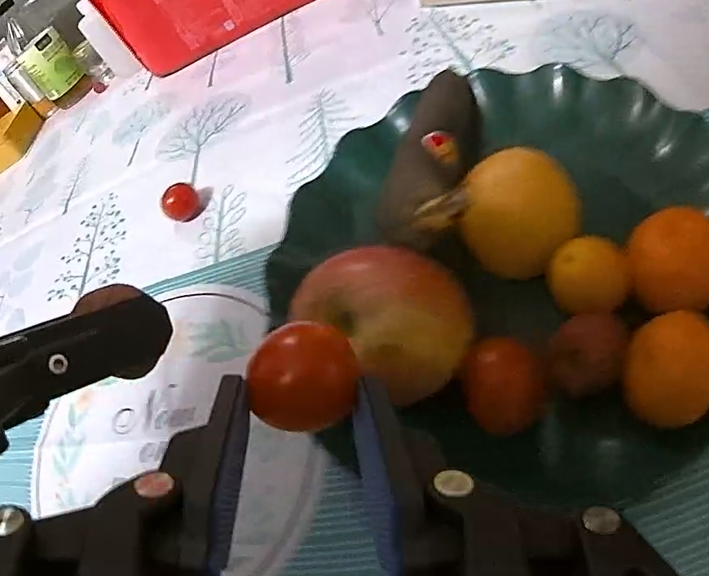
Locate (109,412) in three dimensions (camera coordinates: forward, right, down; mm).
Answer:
(266, -144, 77)

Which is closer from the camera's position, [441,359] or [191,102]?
[441,359]

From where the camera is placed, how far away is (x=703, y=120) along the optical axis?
0.640 ft

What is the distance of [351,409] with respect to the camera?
126mm

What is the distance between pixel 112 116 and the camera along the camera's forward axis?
0.520 m

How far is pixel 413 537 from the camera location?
7.2 centimetres

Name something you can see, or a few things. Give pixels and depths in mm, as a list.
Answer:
- apple (383, 310): 167 mm
- dark banana (432, 168): 217 mm
- small red tomato (301, 375): 117 mm

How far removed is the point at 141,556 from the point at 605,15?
0.419m

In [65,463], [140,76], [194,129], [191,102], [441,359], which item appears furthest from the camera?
[140,76]

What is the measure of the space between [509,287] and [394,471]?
0.486 feet

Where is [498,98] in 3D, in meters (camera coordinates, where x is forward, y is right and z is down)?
(0.266, 0.086, -0.108)

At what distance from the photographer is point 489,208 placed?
18.9cm

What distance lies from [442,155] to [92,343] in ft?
0.581

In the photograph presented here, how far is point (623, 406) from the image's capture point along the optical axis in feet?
0.540

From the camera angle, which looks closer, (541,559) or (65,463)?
(541,559)

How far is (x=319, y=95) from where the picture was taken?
1.215 feet

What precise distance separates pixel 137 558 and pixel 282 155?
0.314 m

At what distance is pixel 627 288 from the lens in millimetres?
173
